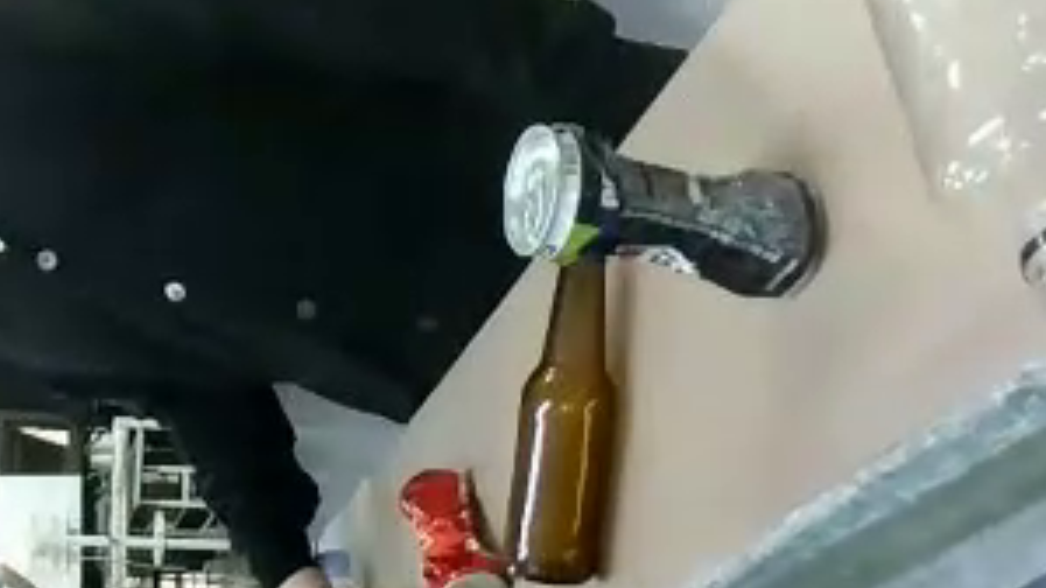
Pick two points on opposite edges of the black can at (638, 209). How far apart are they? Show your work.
Actual span ≈ 14.0 cm
Opposite edges: (504, 182), (820, 246)
Span in pixels = √((820 − 504)² + (246 − 182)²) = 322 px
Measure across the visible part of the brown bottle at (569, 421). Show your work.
Actual span ≈ 5.3 cm
Opposite edges: (519, 416), (613, 426)
Span in pixels = √((613 − 519)² + (426 − 416)²) = 95 px
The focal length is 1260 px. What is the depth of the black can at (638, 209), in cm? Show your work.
Depth = focal length × actual span ÷ span in pixels = 1260 × 14.0 ÷ 322 = 54.8 cm
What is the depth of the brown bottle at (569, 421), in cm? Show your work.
Depth = focal length × actual span ÷ span in pixels = 1260 × 5.3 ÷ 95 = 70.3 cm
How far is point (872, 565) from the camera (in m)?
0.433
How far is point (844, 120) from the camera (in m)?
0.505
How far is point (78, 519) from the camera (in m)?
5.411
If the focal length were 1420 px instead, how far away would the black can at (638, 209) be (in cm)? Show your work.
Depth = focal length × actual span ÷ span in pixels = 1420 × 14.0 ÷ 322 = 61.7 cm
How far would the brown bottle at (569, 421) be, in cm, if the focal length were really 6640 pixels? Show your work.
Depth = focal length × actual span ÷ span in pixels = 6640 × 5.3 ÷ 95 = 370.4 cm
